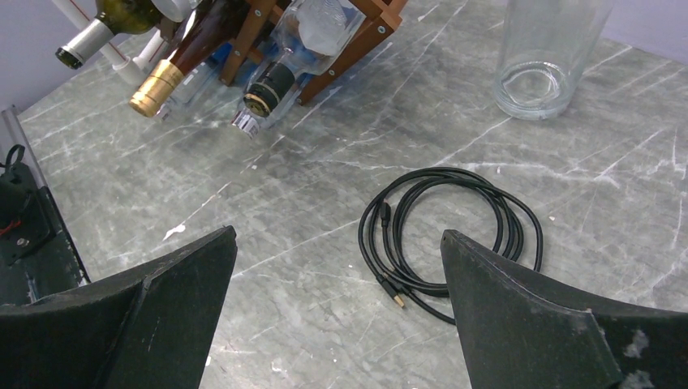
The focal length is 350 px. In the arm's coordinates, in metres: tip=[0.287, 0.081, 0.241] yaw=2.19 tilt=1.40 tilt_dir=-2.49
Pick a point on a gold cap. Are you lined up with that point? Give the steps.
Gold cap: pixel (165, 77)
Spot straight below the gripper: (395, 329)
Gap right in the image: about -0.225 m
Gap up in the image: about 0.250 m
Image right, in the arm's axes = (cos(yaw), sin(yaw)) = (cos(2.19), sin(2.19)) = (-0.580, 0.814)
Image up, in the arm's axes = (-sin(yaw), cos(yaw)) = (-0.814, -0.580)
Move = gap right * image right + gap up * image up = -0.225 * (-0.580, 0.814) + 0.250 * (-0.814, -0.580) = (-0.073, -0.328) m
Goal = tip + move = (0.287, 0.081) + (-0.073, -0.328) = (0.214, -0.247) m
Length of the move = sqrt((-0.073)^2 + (-0.328)^2) = 0.336 m
Lined up (within 0.02 m)? 0.336 >= 0.02, so no
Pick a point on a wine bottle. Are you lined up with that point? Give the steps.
Wine bottle: pixel (218, 16)
Spot straight below the gripper: (395, 329)
Gap right in the image: about -0.170 m
Gap up in the image: about 0.329 m
Image right, in the arm's axes = (cos(yaw), sin(yaw)) = (cos(2.19), sin(2.19)) = (-0.580, 0.814)
Image up, in the arm's axes = (-sin(yaw), cos(yaw)) = (-0.814, -0.580)
Move = gap right * image right + gap up * image up = -0.170 * (-0.580, 0.814) + 0.329 * (-0.814, -0.580) = (-0.169, -0.329) m
Goal = tip + move = (0.287, 0.081) + (-0.169, -0.329) = (0.118, -0.248) m
Length of the move = sqrt((-0.169)^2 + (-0.329)^2) = 0.370 m
Lined up (within 0.02 m)? 0.370 >= 0.02, so no
